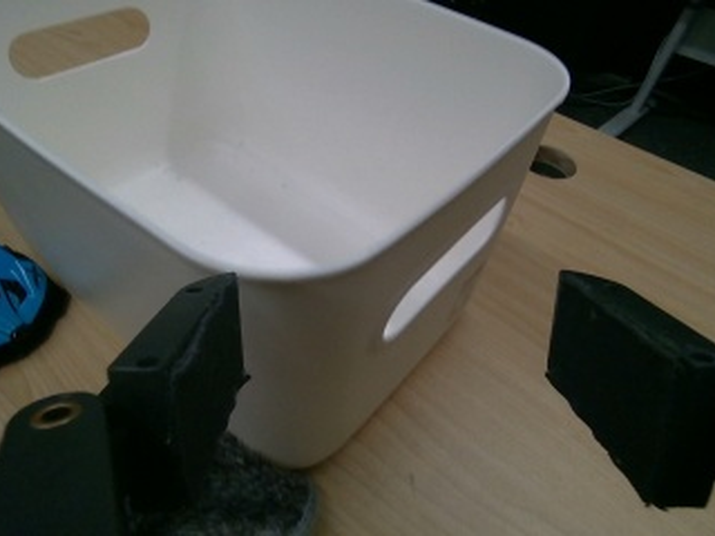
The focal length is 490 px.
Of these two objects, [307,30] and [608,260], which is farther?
[608,260]

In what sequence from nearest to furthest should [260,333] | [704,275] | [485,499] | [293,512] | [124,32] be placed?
[260,333] → [293,512] → [485,499] → [704,275] → [124,32]

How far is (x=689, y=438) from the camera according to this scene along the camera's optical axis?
66 millimetres

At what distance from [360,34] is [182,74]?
0.145m

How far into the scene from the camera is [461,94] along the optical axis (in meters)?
0.252

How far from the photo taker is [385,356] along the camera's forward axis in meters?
0.189

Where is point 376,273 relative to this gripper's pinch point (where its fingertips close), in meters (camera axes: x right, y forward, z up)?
(-0.003, 0.011, 0.005)

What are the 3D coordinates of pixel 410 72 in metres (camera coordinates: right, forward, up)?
(0.029, 0.266, 0.107)

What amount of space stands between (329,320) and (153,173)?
0.284m

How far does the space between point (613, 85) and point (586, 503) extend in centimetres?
212.1

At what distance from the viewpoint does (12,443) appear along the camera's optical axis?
5.6cm

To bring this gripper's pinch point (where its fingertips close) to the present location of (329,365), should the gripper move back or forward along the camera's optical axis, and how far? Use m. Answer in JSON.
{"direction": "forward", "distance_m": 0.038}

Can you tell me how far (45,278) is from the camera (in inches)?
10.55

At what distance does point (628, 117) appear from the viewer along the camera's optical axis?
1767 millimetres

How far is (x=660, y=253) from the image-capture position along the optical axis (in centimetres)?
35.0

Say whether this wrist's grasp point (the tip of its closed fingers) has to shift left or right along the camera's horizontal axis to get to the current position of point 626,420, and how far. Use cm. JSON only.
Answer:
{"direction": "right", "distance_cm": 3.3}

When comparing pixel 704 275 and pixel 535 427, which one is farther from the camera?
pixel 704 275

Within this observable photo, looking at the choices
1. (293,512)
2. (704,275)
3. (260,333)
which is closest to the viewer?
(260,333)

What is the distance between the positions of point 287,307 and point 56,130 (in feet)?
0.896

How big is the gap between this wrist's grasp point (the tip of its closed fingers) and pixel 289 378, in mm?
53

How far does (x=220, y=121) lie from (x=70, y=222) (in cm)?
21.2

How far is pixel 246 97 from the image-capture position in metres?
0.355

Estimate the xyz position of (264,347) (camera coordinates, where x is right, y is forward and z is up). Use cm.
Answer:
(-2.5, 12.9, -2.1)

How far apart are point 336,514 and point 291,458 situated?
39 millimetres

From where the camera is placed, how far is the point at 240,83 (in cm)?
35.1

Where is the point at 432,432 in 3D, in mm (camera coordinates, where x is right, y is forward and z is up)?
(38, 245, -83)

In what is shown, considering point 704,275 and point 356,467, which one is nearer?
point 356,467
